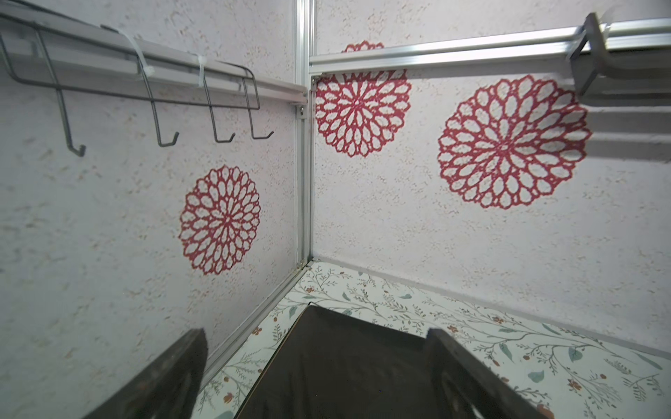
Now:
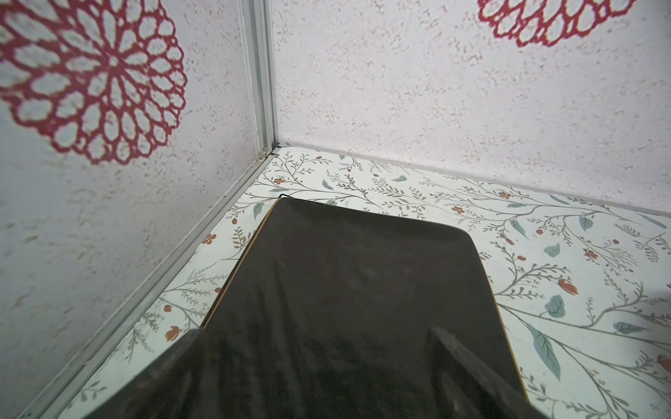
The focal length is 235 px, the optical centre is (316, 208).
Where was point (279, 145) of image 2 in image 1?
[313, 258]
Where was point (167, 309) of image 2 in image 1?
[225, 379]
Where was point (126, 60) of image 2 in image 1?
[233, 217]
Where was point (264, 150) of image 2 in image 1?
[301, 261]
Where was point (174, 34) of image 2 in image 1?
[258, 200]
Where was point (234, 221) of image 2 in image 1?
[275, 319]
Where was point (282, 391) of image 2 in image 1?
out of view
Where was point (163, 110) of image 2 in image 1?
[243, 241]
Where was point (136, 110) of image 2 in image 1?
[231, 242]
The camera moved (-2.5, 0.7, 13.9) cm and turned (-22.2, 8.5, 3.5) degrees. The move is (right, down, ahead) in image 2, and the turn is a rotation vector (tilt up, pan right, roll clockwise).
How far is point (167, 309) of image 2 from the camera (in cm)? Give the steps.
In image 1: (225, 379)
Lens distortion: small, but non-square pixels can throw off triangulation
Depth by eye ≈ 21.4 cm
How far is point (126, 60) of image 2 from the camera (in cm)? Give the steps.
In image 1: (233, 217)
Lens distortion: small, but non-square pixels can throw off triangulation
Depth by eye ≈ 22.1 cm
